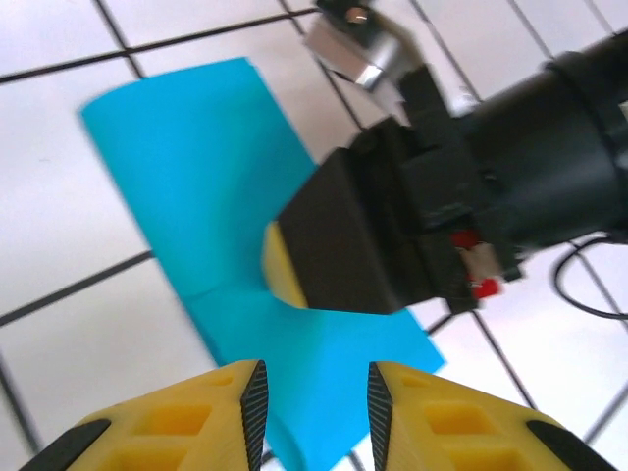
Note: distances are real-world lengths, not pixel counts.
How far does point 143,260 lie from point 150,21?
13.0 centimetres

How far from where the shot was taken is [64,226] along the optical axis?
16.3cm

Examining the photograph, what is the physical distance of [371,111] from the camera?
0.233 meters

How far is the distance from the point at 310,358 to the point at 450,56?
0.748 feet

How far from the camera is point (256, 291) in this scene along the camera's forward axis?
17.9 cm

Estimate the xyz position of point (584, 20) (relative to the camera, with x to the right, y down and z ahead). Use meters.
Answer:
(0.242, -0.194, 0.342)

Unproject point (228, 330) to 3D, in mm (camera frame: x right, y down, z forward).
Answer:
(-37, 40, 169)

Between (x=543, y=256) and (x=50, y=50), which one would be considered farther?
(x=543, y=256)

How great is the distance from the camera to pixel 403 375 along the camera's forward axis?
0.080 m

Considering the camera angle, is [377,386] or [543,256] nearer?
[377,386]

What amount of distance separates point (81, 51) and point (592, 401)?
0.334 meters

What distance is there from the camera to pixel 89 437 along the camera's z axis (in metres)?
0.058

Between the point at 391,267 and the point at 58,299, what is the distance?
0.431 ft

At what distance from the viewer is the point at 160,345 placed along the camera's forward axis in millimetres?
161

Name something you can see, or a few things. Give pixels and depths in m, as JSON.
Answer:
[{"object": "paper", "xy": [196, 167], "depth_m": 0.187}]

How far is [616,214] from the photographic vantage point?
11.3cm

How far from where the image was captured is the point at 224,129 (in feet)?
0.648

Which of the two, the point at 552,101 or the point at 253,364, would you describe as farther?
the point at 552,101
